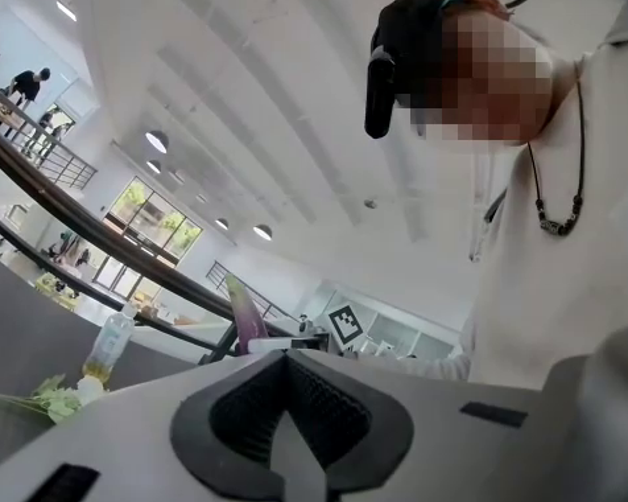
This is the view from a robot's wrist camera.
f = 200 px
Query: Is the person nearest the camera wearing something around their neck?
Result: Yes, a dark beaded necklace.
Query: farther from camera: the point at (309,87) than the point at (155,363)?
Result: Yes.
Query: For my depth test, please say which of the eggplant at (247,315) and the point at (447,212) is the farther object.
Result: point at (447,212)
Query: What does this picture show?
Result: A tilted wide-angle view from a gripper in a bright, high-ceilinged indoor space, with a person in a light top close by on the right.
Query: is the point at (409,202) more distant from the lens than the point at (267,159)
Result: No.
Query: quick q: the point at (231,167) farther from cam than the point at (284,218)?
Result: No.
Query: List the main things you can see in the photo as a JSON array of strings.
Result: ["black gripper jaws", "person in a light top", "necklace", "bottle", "purple and green object", "black-and-white square marker", "green leaves", "ceiling lamps", "windows", "railings", "people in the background"]
